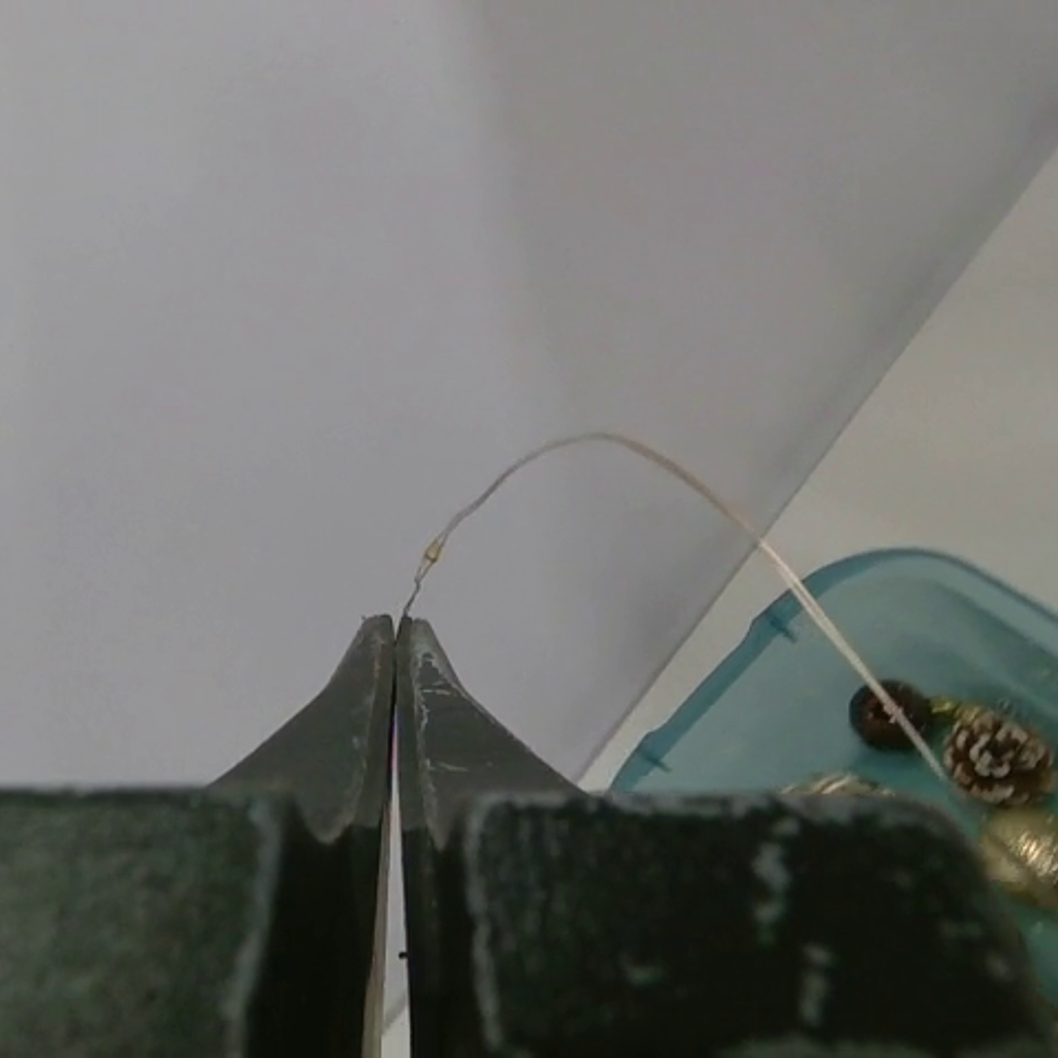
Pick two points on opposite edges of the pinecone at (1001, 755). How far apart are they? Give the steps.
Real size ≈ 3.5 cm
Edge pixels: (981, 798), (1017, 725)
Apparent size = √((1017 - 981)² + (798 - 725)²) = 81 px
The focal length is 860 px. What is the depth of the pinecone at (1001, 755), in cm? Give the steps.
Distance from the camera = focal length · real size / apparent size = 860 · 3.5 / 81 = 37.2 cm
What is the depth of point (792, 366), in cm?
58.9
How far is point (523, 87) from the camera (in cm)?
50.2
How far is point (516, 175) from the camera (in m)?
0.516
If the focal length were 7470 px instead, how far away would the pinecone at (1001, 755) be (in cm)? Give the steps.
Distance from the camera = focal length · real size / apparent size = 7470 · 3.5 / 81 = 322.8 cm
